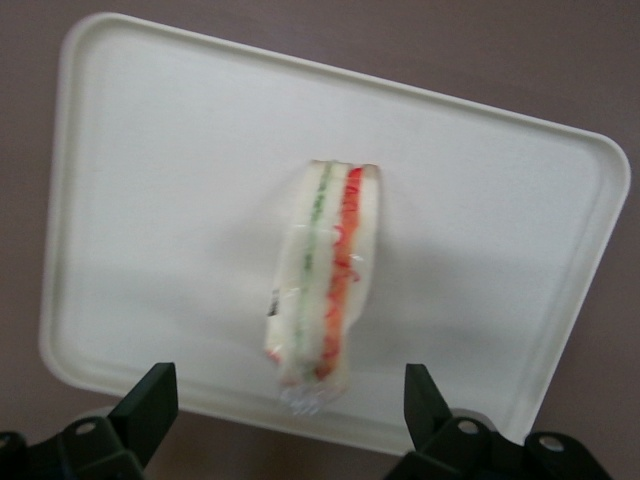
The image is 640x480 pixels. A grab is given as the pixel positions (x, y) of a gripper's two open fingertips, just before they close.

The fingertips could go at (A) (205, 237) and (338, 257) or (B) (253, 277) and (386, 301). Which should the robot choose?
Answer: B

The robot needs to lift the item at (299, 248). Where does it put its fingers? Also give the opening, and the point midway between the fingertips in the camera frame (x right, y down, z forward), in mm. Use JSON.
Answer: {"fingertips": [[259, 270], [381, 297]], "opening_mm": 76, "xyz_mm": [-1, 23, 235]}

